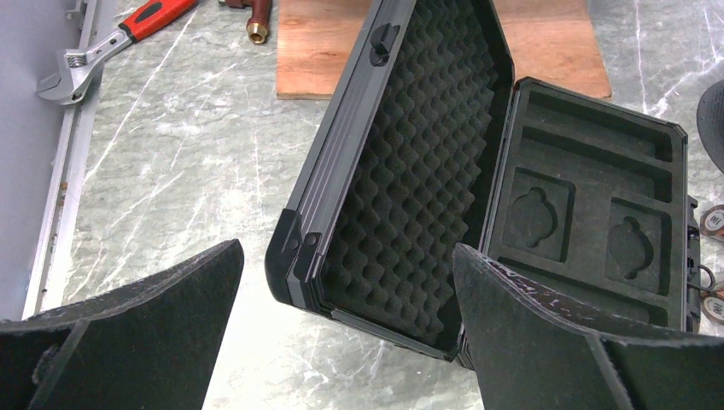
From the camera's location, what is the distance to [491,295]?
10.5cm

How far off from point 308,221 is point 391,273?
4.19 inches

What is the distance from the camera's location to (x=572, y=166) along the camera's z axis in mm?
421

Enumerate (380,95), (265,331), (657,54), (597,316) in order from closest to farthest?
(597,316), (380,95), (265,331), (657,54)

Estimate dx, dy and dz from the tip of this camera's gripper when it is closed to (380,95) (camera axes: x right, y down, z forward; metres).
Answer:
(0.017, -0.083, 0.068)

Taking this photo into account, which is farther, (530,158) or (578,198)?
(530,158)

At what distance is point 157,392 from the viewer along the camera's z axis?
0.289 feet

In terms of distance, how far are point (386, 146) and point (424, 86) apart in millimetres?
80

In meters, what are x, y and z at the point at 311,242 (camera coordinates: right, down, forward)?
(-0.026, 0.018, 0.190)

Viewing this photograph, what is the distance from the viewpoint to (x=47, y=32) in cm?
44.8

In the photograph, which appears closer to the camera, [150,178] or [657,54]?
[150,178]

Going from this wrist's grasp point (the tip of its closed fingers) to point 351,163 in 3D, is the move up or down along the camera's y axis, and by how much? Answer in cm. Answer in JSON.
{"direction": "up", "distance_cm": 4.1}

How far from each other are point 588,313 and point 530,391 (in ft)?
0.07

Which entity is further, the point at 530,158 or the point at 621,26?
the point at 621,26

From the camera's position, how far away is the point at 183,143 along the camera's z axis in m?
0.42

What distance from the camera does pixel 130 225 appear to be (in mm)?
390

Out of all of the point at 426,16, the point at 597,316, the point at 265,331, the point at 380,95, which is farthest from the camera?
the point at 265,331

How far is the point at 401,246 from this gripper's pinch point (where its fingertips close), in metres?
0.15

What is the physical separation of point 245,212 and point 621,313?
40.7cm

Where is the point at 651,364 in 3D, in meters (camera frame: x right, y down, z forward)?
(0.039, 0.021, 0.049)

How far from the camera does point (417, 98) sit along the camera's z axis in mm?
296

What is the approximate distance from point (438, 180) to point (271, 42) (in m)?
0.30

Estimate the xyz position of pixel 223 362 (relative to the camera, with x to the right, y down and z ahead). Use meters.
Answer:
(-0.134, 0.151, 0.358)

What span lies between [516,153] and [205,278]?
14.42 inches

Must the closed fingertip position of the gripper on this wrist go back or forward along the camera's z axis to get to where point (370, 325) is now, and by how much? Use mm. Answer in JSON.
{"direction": "forward", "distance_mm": 79}

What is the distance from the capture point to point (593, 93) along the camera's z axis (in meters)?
0.48

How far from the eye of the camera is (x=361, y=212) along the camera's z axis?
0.25 metres
